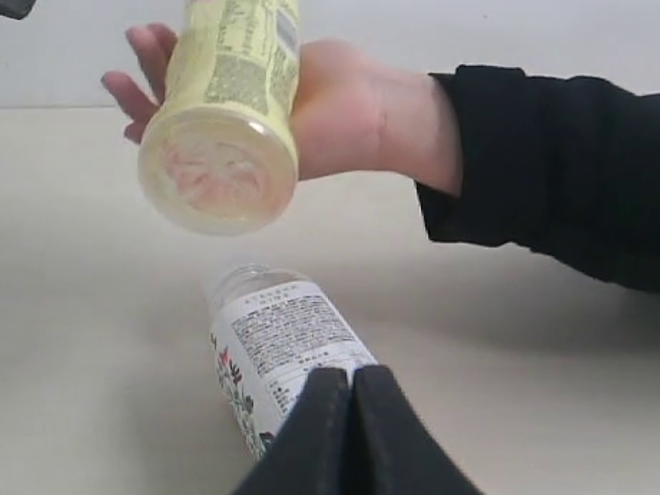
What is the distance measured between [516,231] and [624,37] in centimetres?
40.4

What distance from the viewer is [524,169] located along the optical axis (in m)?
0.321

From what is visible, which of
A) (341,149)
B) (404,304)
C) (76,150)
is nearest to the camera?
(341,149)

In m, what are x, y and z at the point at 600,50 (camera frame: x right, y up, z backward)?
(0.253, 0.184, -0.655)

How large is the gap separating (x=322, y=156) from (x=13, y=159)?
40.3cm

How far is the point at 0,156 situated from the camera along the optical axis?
24.04 inches

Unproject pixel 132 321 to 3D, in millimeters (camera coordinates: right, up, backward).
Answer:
(-119, -44, -430)

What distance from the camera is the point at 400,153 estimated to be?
317 millimetres

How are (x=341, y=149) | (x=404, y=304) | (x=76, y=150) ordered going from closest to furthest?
(x=341, y=149) → (x=404, y=304) → (x=76, y=150)

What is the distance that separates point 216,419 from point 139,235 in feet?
0.619

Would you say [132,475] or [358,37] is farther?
[358,37]

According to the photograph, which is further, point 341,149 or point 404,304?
point 404,304

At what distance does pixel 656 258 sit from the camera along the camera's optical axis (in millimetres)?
331

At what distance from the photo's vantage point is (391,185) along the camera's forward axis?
560mm

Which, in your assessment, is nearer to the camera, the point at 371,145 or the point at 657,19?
the point at 371,145

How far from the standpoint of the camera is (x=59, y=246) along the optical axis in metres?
0.497

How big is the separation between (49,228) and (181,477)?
25.3cm

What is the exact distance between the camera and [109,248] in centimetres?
49.5

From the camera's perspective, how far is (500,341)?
0.410 meters

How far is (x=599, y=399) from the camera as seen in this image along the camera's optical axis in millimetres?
372

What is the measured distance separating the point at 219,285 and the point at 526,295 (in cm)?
19.4

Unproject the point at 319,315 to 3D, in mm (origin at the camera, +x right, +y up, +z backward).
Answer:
(-5, -32, -332)

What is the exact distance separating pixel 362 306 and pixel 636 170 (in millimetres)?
182
